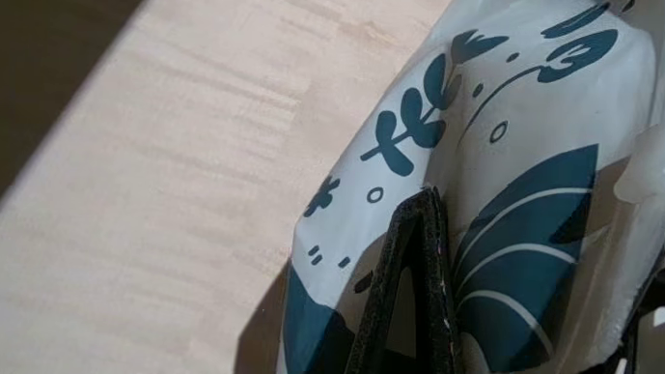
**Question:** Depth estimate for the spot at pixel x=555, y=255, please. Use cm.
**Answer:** 8.3 cm

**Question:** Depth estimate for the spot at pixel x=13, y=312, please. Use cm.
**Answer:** 21.0 cm

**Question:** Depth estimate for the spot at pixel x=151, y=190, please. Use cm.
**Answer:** 24.2 cm

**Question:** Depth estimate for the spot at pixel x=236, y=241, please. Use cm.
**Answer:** 24.1 cm

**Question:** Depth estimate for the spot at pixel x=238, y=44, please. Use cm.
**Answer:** 28.3 cm

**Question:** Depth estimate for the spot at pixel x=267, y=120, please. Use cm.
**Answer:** 27.0 cm

